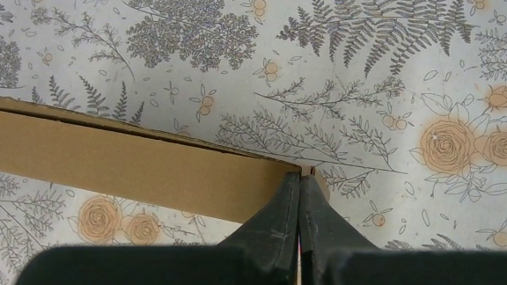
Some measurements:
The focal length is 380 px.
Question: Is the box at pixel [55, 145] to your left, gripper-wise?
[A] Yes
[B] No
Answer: A

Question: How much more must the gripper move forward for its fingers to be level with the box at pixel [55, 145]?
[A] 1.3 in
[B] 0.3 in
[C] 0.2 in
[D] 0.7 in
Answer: A

